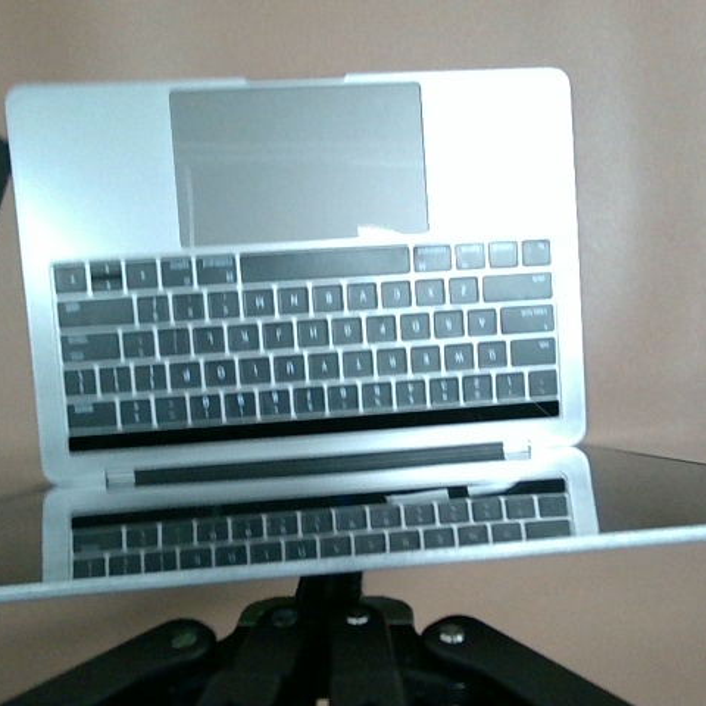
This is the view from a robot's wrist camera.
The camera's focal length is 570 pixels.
**I'm about to grab the keyboard seen at <183, 341>. How wide is it (mm)? Return JSON.**
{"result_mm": 92}

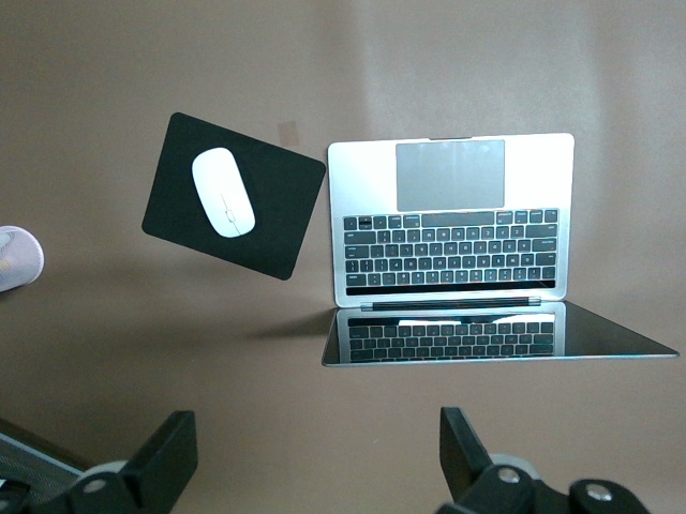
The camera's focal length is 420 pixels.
**I'm about to grab the white mouse seen at <222, 193>. How wide is it (mm)? Return JSON.**
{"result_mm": 56}

